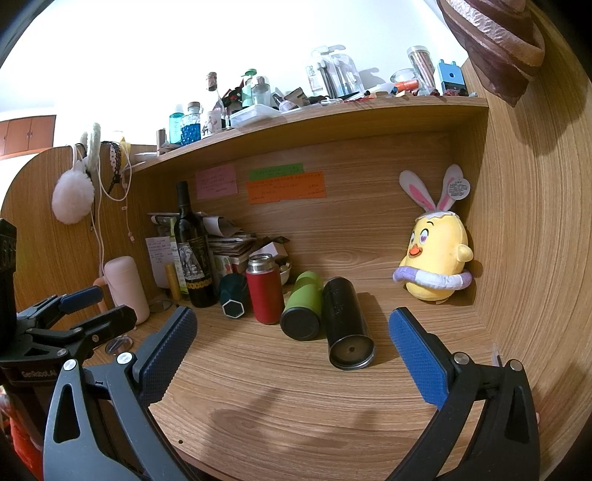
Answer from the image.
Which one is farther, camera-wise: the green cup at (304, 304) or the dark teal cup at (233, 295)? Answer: the dark teal cup
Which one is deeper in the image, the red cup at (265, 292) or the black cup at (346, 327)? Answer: the red cup
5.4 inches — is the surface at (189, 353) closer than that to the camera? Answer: no
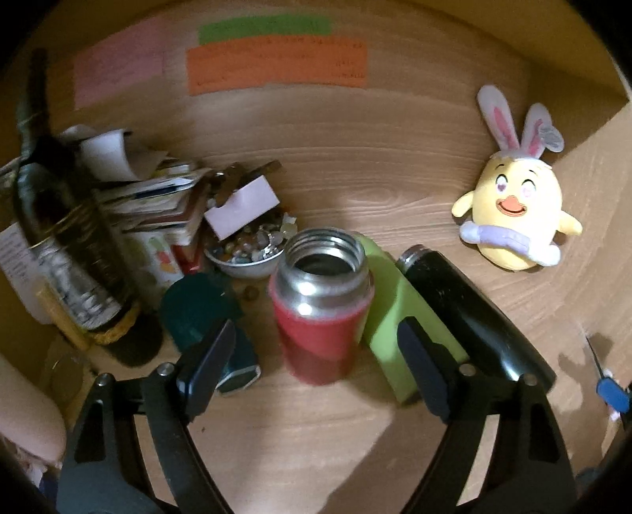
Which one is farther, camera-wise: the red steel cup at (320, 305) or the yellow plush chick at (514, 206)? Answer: the yellow plush chick
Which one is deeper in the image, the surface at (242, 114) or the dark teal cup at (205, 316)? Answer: the surface at (242, 114)
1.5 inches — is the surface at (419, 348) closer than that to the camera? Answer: no
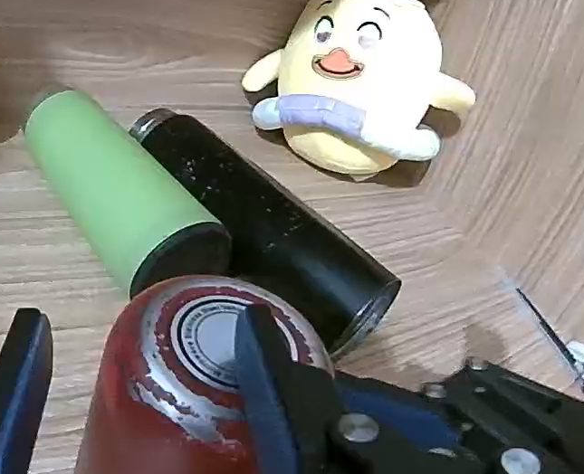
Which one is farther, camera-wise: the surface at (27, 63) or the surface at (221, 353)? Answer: the surface at (27, 63)
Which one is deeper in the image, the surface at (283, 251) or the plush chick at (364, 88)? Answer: the plush chick at (364, 88)
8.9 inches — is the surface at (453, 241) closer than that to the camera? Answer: no
